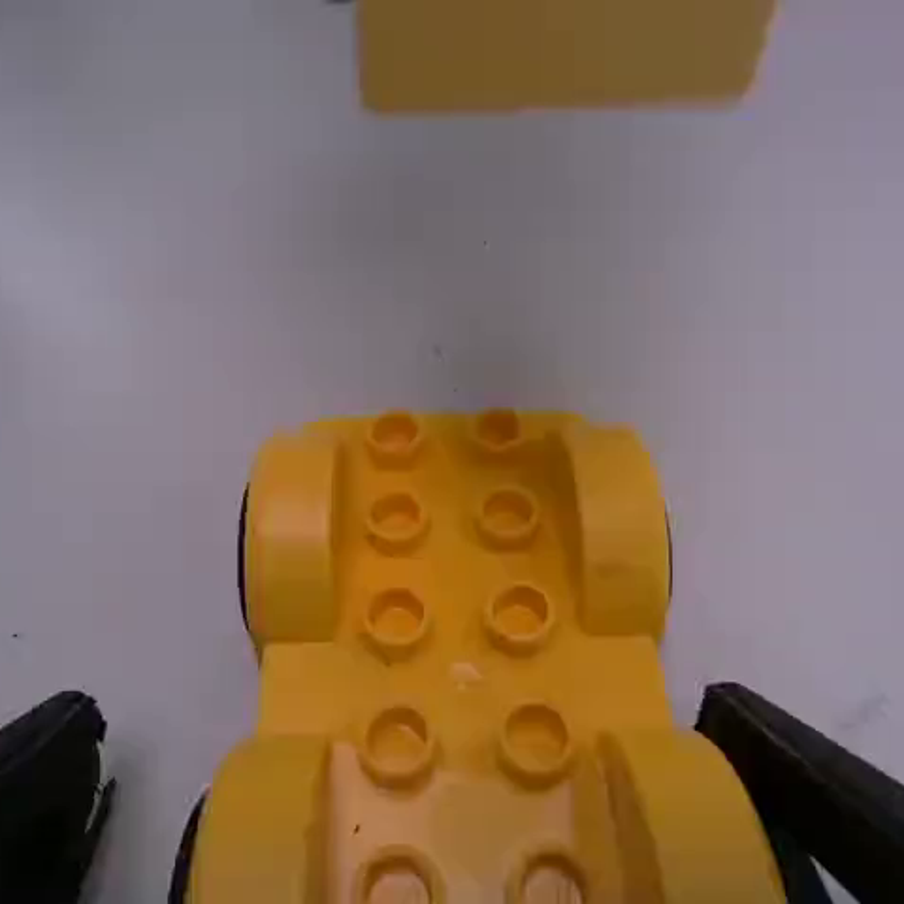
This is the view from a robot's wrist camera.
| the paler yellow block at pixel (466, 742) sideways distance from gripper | 8 mm right. |
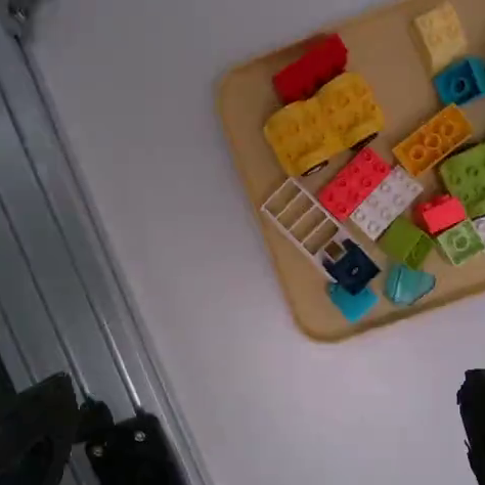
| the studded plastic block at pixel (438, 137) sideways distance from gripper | 142 mm right. |
